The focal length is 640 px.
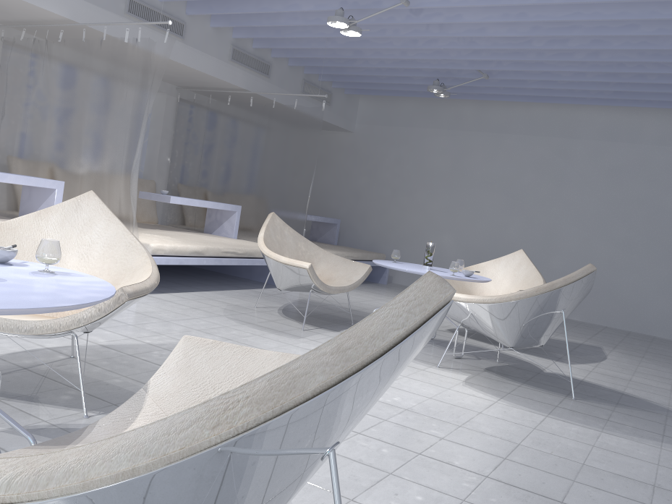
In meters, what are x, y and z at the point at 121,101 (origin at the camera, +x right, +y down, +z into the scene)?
(-1.60, -1.12, 4.73)

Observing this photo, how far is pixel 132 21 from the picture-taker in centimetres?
545

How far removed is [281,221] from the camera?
16.3 ft

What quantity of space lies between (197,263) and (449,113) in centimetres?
464

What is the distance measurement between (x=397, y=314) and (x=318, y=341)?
327 centimetres

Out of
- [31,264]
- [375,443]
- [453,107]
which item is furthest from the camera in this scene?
[453,107]

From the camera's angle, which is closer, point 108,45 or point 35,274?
point 35,274

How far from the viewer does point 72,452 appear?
0.69m

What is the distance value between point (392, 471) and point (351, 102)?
7.33m

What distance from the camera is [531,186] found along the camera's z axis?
7932 mm

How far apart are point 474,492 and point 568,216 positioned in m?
6.22

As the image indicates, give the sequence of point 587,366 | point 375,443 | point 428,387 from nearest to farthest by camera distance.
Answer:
point 375,443 → point 428,387 → point 587,366

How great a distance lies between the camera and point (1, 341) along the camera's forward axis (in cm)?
296

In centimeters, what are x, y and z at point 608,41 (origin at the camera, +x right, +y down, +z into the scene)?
(219, -169, 516)

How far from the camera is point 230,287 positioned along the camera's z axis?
19.4 feet

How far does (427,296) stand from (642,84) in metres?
6.38

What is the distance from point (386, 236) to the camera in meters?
8.86

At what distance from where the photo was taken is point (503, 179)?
8094mm

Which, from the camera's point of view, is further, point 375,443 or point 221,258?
point 221,258

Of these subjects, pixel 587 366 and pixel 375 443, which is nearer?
pixel 375 443

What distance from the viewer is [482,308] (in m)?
3.57

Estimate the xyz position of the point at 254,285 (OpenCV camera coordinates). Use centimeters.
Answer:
(-80, 33, 634)

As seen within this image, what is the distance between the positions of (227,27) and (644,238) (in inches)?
202
